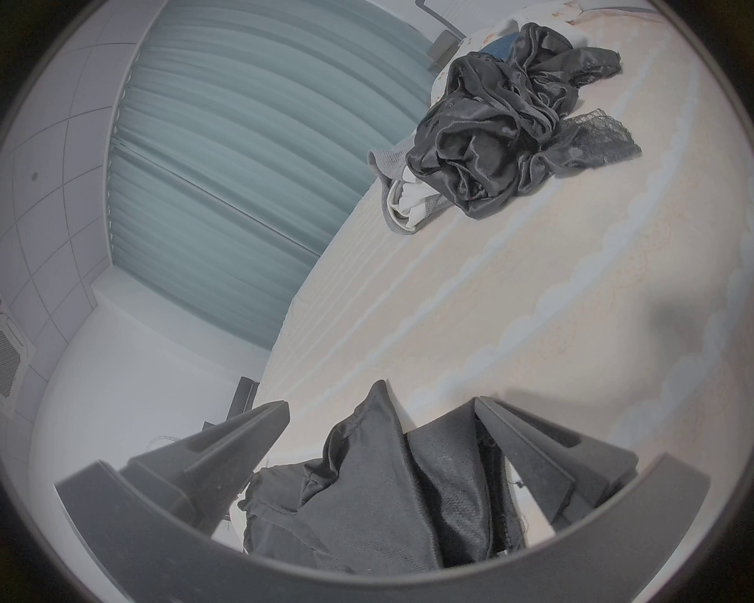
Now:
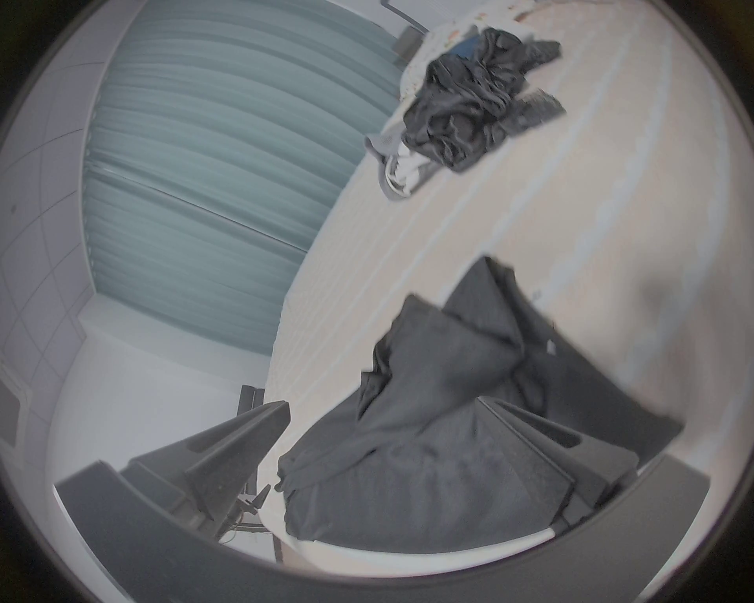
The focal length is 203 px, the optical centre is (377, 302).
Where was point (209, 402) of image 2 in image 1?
[206, 388]
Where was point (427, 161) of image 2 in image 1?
[436, 194]
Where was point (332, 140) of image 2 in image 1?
[355, 143]
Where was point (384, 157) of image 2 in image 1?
[389, 179]
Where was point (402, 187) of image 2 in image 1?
[405, 220]
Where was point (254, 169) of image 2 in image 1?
[273, 166]
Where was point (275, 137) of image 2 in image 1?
[297, 136]
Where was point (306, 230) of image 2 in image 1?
[321, 234]
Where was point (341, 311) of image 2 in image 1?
[323, 350]
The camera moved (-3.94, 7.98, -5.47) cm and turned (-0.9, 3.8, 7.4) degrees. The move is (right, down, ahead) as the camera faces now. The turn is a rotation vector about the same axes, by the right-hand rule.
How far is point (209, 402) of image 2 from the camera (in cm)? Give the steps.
In image 1: (206, 388)
Lens distortion: too large to triangulate
Estimated depth: about 168.1 cm
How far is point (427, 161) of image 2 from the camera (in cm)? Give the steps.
In image 1: (436, 194)
Lens distortion: too large to triangulate
Estimated depth: about 27.4 cm
